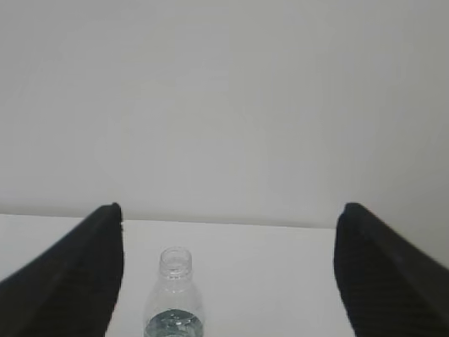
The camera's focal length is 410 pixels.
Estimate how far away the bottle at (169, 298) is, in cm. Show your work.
Actual size ≈ 5.1 cm
Edge pixels: (148, 298), (200, 298)
Apparent size = 200 - 148 = 52 px
Depth = focal length × actual size / apparent size = 410 × 5.1 / 52 = 40.2 cm
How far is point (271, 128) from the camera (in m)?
0.656
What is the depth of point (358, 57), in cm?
59.8
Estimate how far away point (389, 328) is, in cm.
8.6
